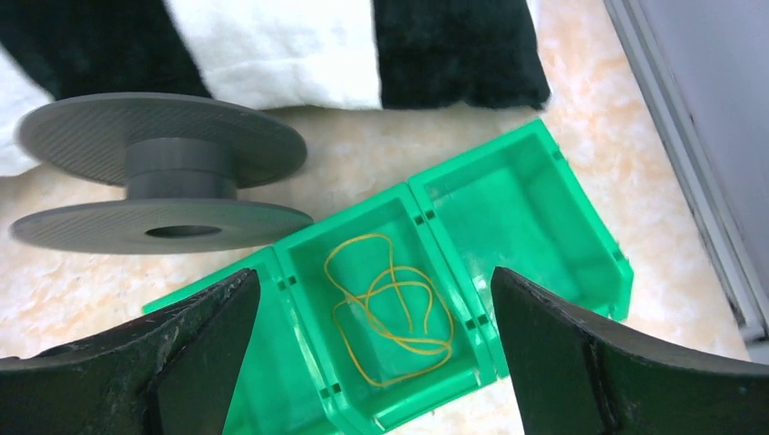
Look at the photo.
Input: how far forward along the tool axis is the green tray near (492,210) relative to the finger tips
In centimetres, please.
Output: The green tray near (492,210) is 17.5 centimetres ahead.
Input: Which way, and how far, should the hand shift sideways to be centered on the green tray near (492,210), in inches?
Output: Estimate: 4.3 inches to the right.
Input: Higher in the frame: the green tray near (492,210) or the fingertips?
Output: In the frame, the green tray near (492,210) appears higher than the fingertips.
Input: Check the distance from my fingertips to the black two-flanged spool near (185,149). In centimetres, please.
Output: Estimated at 20.8 centimetres.
